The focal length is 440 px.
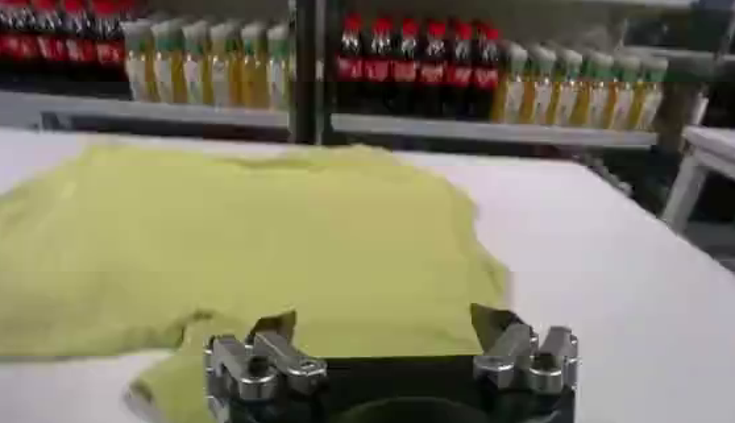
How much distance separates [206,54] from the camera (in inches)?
44.88

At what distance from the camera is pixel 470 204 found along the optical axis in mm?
521

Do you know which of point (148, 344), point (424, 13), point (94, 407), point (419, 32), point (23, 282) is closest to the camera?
point (94, 407)

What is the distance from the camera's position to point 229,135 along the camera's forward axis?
4.384ft

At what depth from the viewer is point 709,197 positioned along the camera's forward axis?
7.110ft

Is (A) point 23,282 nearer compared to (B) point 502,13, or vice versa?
(A) point 23,282

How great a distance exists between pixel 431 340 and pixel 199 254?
0.216m

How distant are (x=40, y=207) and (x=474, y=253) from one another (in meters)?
0.439

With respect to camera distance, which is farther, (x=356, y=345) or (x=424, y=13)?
(x=424, y=13)

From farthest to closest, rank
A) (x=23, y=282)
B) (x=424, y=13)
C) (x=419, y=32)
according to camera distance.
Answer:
(x=424, y=13) > (x=419, y=32) > (x=23, y=282)

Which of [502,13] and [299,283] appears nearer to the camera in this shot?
[299,283]

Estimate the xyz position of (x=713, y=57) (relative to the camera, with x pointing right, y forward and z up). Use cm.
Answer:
(81.8, 101.7, 36.4)

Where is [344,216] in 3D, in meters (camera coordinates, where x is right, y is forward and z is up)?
(-0.025, 0.473, -0.006)

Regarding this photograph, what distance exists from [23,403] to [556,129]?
119.0 cm

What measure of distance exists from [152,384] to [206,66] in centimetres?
105.4

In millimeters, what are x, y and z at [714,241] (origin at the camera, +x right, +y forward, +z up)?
(1686, 2055, -147)

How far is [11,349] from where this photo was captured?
0.897ft

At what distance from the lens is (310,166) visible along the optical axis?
1.969 feet

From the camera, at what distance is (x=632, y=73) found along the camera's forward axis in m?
1.120

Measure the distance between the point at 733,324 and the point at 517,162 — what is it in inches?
15.52

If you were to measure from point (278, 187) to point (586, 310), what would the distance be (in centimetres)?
35.6

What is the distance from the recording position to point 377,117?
114.9 cm

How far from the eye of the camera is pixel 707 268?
0.420m
